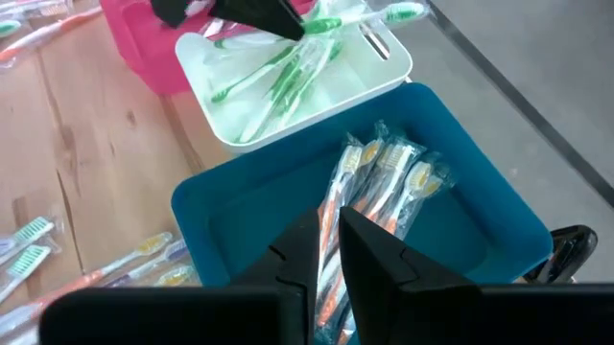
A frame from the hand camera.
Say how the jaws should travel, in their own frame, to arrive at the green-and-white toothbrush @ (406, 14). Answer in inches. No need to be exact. It's 3 in to the right, 4 in up and 9 in forward.
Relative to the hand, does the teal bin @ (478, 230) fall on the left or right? Right, no doubt.
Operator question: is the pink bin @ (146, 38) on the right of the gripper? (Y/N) N
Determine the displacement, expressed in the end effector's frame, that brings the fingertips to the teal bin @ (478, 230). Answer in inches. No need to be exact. In the end effector's own frame, reaching the teal bin @ (478, 230) takes a move of 6 in to the right, 4 in down and 7 in forward.
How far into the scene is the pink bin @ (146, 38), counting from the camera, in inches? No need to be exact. Maybe 15 in.
